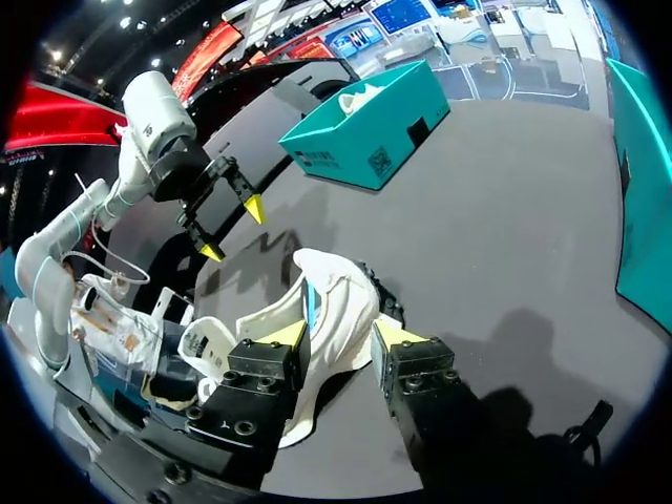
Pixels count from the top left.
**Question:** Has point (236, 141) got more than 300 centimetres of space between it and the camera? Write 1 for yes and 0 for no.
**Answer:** 0

